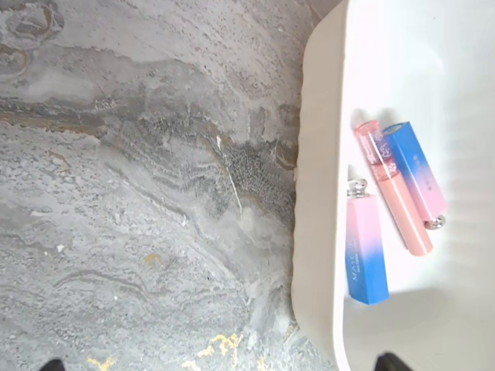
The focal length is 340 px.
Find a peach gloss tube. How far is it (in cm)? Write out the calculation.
Pixel: (389, 177)
Opposite edges: (364, 123), (423, 254)
Apparent size = sqrt((423 - 364)**2 + (254 - 123)**2) = 144 px
Physical size ~ 10.3 cm
Distance = focal length * physical size / apparent size = 340 * 10.3 / 144 = 24.3 cm
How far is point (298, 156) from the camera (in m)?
0.231
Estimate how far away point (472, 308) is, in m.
0.253
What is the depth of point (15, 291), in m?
0.184
